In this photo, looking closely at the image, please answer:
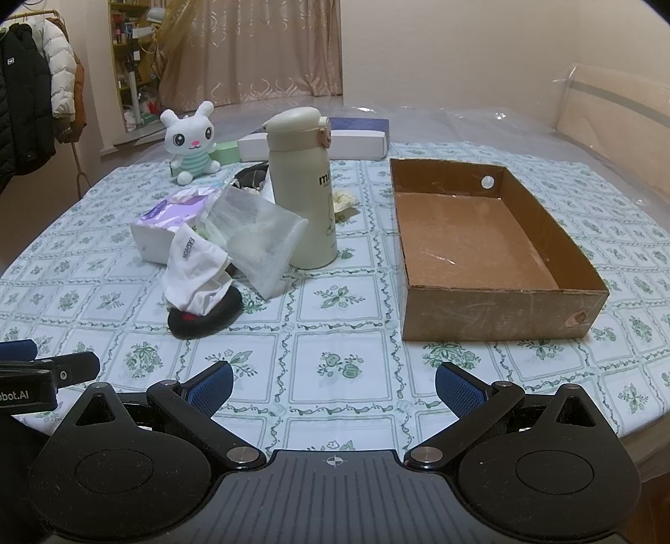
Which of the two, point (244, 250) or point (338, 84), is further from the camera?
point (338, 84)

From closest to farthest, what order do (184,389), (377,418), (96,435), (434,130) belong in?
(96,435)
(184,389)
(377,418)
(434,130)

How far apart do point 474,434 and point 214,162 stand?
30.45 inches

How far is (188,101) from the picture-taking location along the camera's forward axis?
1883mm

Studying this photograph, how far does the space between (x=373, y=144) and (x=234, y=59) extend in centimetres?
185.9

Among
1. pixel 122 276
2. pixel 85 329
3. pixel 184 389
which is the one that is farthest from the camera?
pixel 122 276

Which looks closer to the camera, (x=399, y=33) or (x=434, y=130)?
(x=434, y=130)

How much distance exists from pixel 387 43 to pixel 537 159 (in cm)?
92.0

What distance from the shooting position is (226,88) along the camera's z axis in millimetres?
1849

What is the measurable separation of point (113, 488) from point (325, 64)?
90.16 inches

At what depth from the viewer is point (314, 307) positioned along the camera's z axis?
0.322 metres

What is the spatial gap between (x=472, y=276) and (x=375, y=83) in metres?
1.332

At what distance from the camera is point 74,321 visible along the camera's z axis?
31.3 centimetres

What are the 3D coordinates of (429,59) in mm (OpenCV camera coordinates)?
(453, -1103, 1155)

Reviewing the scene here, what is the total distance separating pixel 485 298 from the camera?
24.0 centimetres

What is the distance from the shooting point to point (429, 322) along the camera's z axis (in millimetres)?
265

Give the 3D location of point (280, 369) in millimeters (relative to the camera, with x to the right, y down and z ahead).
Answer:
(-48, 71, 268)

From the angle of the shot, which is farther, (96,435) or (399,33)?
(399,33)

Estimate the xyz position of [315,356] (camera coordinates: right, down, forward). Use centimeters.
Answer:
(-1.7, 6.0, 27.6)

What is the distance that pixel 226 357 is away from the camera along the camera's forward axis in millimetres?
279

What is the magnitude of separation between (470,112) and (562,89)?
0.690 m

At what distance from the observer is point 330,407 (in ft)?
0.778

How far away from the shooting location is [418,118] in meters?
1.088
